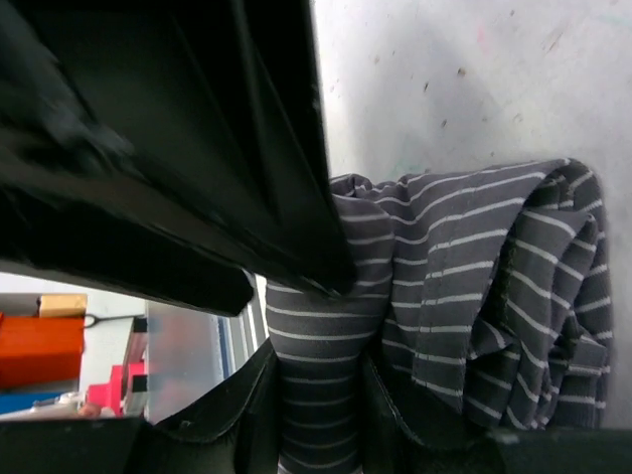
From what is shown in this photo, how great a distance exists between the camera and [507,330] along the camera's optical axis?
9.2 centimetres

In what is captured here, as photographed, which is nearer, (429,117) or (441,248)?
(441,248)

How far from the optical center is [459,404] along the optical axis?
88 mm

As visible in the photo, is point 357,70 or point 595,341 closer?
point 595,341

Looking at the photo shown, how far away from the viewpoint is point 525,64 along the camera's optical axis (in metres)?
0.099

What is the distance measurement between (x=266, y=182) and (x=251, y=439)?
0.051m

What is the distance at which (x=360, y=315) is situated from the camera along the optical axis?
0.107 meters

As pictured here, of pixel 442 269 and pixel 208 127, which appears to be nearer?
pixel 208 127

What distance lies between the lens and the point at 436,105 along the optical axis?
12.6 cm

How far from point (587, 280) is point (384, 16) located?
118 millimetres

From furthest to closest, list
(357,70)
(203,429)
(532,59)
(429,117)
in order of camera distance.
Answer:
(357,70)
(429,117)
(532,59)
(203,429)

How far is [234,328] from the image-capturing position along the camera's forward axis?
0.973 feet

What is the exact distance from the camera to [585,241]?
84mm

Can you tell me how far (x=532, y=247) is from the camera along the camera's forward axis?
8.9 cm

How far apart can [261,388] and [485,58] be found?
0.346 feet

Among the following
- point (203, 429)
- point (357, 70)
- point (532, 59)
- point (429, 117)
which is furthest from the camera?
point (357, 70)

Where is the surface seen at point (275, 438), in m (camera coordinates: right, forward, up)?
(-0.011, 0.103, -0.053)

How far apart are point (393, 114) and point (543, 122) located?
5.9 centimetres

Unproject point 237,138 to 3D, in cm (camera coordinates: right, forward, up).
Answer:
(-1.5, 7.8, 1.9)

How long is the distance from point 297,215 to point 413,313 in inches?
1.61

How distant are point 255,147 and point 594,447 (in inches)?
2.72

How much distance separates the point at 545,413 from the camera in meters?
0.086

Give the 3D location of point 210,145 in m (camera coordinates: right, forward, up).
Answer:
(-0.019, 0.072, 0.017)
